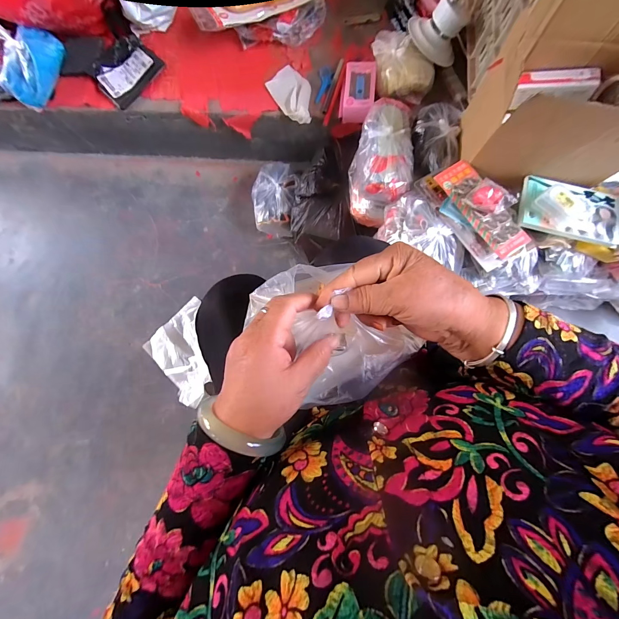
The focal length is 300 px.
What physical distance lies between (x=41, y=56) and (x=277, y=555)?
106.4 cm

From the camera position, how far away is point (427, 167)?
59.0 centimetres

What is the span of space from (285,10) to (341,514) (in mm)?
959

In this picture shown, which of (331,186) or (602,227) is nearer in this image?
(602,227)

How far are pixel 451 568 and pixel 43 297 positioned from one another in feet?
3.648

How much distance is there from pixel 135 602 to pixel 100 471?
76.1 cm

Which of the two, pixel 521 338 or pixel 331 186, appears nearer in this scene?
pixel 521 338

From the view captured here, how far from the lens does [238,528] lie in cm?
20.6

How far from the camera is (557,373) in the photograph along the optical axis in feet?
0.726

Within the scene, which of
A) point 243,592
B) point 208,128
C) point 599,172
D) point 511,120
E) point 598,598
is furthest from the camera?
point 208,128

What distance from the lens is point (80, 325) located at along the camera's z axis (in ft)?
2.798

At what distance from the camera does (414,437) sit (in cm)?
20.6

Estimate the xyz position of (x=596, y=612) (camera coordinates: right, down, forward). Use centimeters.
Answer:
(10.4, 11.0, 11.0)

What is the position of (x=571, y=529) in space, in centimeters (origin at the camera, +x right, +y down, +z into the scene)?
(11.8, 9.9, 13.6)

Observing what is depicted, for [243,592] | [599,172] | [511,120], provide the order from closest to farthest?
[243,592] → [511,120] → [599,172]

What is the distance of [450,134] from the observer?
0.582 m

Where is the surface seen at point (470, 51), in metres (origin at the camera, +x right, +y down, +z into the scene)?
(0.347, -0.556, 0.651)

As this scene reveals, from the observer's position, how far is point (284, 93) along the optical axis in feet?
2.273

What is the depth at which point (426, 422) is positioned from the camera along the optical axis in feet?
0.706

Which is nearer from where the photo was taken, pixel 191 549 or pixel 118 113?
pixel 191 549

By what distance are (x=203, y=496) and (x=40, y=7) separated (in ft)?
3.381

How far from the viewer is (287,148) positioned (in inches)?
31.21

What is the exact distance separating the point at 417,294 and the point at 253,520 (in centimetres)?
19.1
